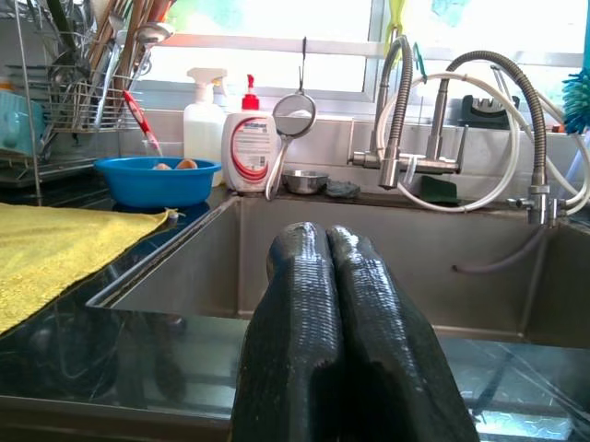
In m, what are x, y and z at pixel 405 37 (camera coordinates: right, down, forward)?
(0.141, -0.251, 0.499)

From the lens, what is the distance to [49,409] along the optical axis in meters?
0.155

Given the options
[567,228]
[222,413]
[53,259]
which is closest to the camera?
[222,413]

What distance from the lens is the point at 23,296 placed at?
0.755 feet

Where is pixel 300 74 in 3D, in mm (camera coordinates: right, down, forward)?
(-2, -260, 648)

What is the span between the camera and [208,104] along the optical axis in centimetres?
62.7

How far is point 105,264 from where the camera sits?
29.2 centimetres

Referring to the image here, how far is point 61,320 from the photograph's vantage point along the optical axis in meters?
0.213

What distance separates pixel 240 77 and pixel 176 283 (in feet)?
1.326

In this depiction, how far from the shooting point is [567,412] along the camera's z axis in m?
0.161

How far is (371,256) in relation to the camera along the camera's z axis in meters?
0.077

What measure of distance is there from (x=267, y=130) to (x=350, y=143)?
15.4cm

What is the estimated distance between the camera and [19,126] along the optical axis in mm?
482

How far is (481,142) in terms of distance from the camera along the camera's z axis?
0.646 metres

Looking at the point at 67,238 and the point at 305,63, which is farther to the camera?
the point at 305,63

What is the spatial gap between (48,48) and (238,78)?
10.76 inches

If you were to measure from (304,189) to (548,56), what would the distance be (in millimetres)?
479

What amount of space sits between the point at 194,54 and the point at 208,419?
2.381 feet

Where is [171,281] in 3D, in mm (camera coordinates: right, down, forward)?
(-125, 58, 348)

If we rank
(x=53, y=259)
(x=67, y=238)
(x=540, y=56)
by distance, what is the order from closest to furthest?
(x=53, y=259) → (x=67, y=238) → (x=540, y=56)

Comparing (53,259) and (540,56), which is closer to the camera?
(53,259)

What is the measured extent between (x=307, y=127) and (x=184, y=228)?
0.322 m

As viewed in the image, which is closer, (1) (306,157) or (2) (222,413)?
(2) (222,413)
